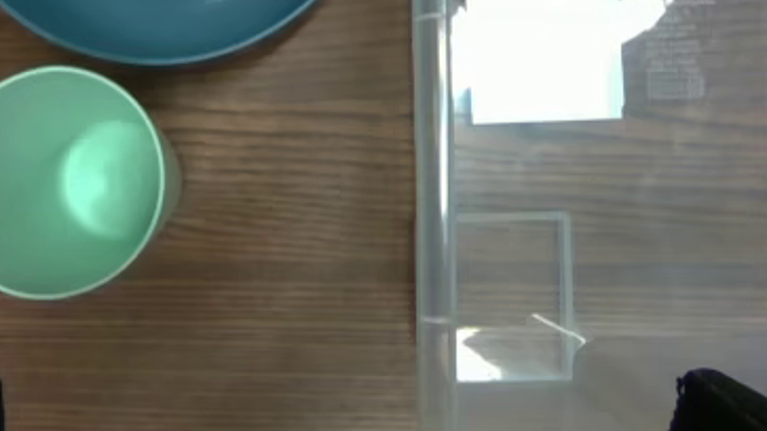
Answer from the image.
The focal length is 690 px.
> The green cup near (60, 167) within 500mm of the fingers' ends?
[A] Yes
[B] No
A
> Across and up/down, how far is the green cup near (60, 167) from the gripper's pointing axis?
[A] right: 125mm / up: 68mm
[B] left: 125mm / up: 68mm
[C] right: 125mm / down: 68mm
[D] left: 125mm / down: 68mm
D
